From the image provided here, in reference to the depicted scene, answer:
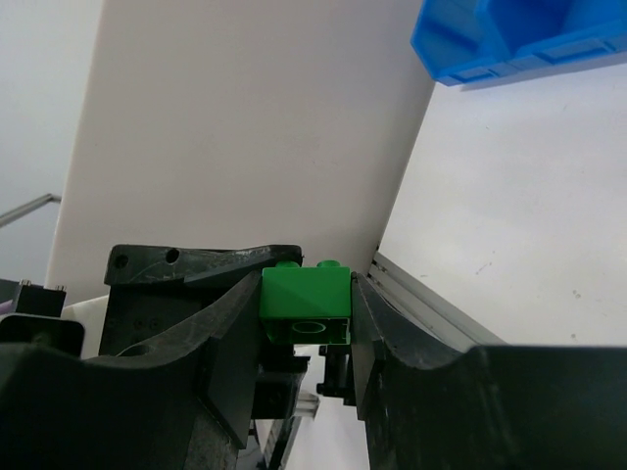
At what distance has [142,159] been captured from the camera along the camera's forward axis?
2.063 feet

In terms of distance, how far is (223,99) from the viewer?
2.119ft

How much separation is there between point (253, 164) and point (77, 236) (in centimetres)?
31.2

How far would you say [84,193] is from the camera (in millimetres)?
615

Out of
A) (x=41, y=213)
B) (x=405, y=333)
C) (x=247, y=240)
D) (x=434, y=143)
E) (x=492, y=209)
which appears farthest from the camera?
(x=41, y=213)

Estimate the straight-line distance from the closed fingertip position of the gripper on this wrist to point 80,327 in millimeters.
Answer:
150

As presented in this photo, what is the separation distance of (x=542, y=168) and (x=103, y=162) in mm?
631

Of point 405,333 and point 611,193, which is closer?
point 405,333

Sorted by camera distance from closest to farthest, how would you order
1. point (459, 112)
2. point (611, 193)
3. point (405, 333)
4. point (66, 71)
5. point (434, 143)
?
point (405, 333) < point (611, 193) < point (459, 112) < point (434, 143) < point (66, 71)

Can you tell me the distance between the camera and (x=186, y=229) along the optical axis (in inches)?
26.75

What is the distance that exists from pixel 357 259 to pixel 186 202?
34.9cm

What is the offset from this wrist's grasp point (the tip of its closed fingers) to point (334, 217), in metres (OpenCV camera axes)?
(0.030, -0.047, 0.606)

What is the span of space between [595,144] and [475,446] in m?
0.456

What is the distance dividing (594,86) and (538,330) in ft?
0.871

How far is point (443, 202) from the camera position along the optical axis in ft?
1.947

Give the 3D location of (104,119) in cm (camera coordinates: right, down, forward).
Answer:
(-34.1, -17.6, 59.7)

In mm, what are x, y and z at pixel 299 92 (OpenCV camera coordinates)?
(-40, -247, 678)

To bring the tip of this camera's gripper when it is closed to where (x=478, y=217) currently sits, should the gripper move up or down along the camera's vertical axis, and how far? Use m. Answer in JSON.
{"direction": "up", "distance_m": 0.038}

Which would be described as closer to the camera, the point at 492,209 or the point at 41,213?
the point at 492,209

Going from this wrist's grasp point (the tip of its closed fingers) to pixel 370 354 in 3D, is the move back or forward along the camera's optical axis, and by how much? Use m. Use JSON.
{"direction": "back", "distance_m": 0.069}

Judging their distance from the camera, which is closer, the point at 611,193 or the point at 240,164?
the point at 611,193

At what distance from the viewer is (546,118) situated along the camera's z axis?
45.1 cm

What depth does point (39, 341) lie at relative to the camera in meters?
0.197

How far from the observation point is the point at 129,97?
1.975 ft

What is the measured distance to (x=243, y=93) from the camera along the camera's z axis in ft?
2.143

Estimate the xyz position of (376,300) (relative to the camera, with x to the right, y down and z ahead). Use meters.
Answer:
(0.016, 0.019, 0.110)

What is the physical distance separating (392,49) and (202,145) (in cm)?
38.6
